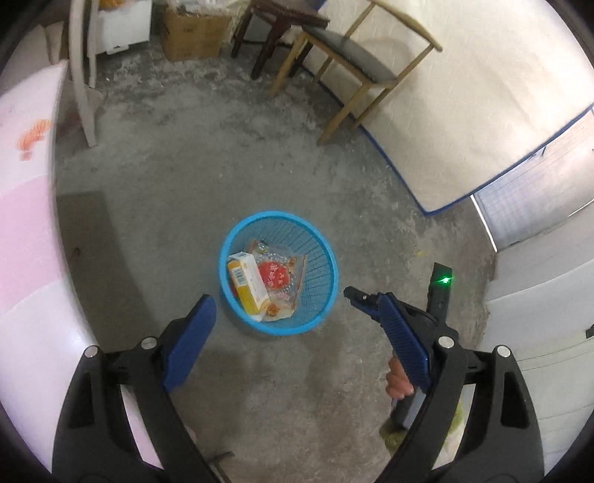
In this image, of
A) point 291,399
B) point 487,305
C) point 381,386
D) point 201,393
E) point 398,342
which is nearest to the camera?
point 398,342

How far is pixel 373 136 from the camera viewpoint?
45.94 inches

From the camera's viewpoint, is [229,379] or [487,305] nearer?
[229,379]

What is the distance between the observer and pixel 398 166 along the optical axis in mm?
1156

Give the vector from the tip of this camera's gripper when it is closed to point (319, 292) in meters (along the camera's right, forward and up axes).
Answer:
(0.050, 0.373, -0.092)

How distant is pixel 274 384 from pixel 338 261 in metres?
0.451

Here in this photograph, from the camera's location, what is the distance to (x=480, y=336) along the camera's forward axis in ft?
3.677

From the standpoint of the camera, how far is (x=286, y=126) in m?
0.912

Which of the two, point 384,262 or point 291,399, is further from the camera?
point 384,262

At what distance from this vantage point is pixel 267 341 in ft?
1.882

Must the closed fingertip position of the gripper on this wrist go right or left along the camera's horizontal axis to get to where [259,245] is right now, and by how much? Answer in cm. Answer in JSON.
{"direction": "left", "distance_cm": 8.7}

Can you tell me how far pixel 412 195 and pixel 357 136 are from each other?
0.458 metres

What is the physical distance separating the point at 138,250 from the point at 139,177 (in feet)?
0.782

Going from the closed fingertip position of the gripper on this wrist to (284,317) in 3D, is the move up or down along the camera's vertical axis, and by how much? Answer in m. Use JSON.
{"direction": "down", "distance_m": 0.147}

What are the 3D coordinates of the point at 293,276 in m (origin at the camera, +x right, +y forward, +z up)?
(-0.008, 0.521, -0.092)

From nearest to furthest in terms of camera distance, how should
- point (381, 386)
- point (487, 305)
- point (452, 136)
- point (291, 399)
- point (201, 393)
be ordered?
1. point (201, 393)
2. point (291, 399)
3. point (381, 386)
4. point (452, 136)
5. point (487, 305)

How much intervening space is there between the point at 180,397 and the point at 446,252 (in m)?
1.442

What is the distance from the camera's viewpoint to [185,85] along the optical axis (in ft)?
2.501

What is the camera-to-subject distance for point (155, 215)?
1.829 feet

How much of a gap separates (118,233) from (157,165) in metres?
0.253

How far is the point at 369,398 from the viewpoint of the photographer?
0.628m

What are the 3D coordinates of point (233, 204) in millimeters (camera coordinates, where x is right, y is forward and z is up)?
(-195, 679, 100)

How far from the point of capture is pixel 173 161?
635mm

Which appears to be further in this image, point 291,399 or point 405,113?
point 405,113

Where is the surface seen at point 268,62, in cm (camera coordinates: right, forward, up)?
(-17.7, 108.3, 105.4)

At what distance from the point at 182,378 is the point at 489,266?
7.794 ft

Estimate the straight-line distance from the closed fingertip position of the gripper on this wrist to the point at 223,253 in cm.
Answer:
30.1
